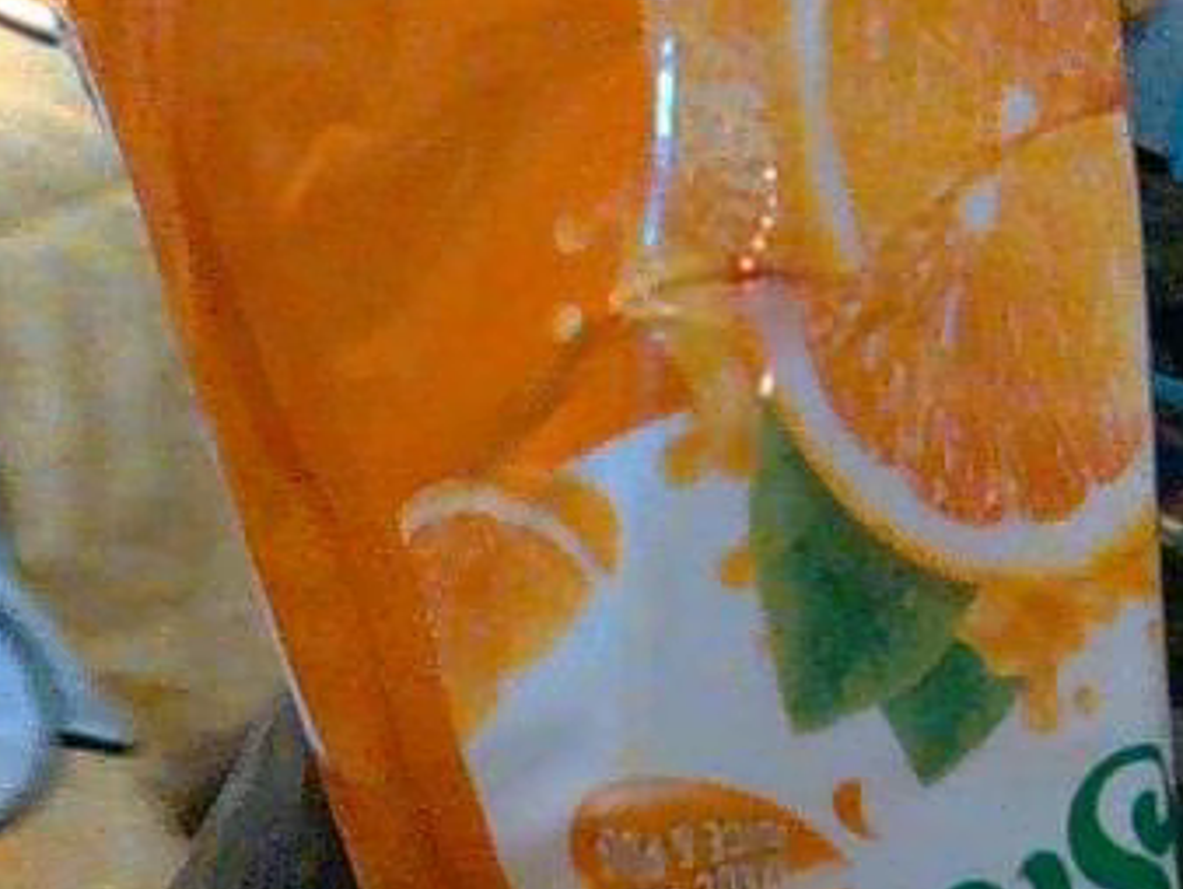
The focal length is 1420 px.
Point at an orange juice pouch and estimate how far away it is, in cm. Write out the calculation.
Pixel: (768, 603)
Edge pixels: (294, 676), (1158, 586)
Apparent span = √((1158 − 294)² + (676 − 586)²) = 869 px
Actual span ≈ 4.0 cm
Depth = focal length × actual span / apparent span = 1420 × 4.0 / 869 = 6.5 cm
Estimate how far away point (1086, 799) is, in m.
0.064
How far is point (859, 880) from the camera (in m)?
0.061
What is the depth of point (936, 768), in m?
0.062
